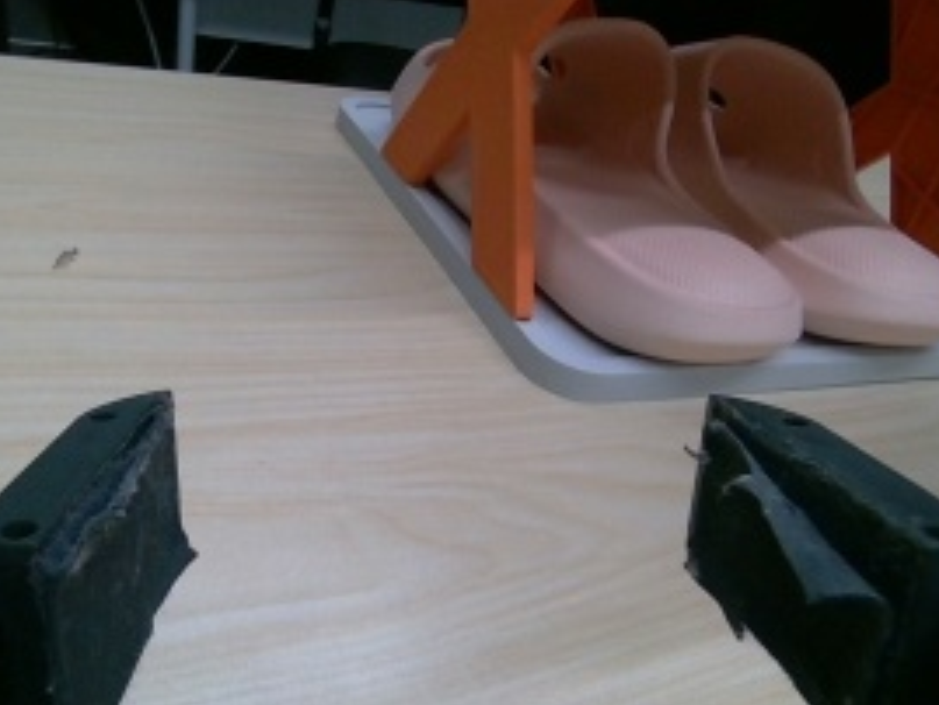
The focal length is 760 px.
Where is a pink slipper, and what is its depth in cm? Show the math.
Pixel: (762, 127)
Edge pixels: (701, 46), (895, 344)
Apparent size = √((895 − 701)² + (344 − 46)²) = 356 px
True size ≈ 15.1 cm
Depth = focal length × true size / apparent size = 760 × 15.1 / 356 = 32.2 cm
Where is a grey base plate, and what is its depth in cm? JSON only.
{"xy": [560, 357], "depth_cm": 25.2}
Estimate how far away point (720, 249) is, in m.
0.267
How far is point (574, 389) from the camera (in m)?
0.252
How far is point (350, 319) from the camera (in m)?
0.267
